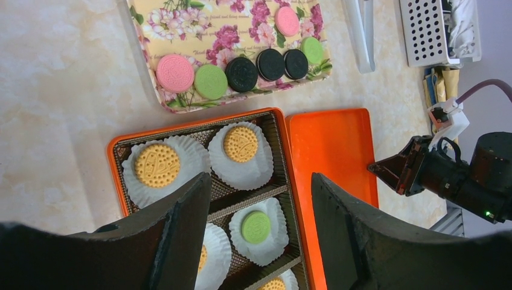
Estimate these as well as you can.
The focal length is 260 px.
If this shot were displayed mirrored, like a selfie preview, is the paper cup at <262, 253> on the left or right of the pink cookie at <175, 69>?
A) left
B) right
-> A)
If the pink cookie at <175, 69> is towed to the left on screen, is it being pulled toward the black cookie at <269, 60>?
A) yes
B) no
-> B)
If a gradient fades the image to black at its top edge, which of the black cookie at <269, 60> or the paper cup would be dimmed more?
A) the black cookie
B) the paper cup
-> A)
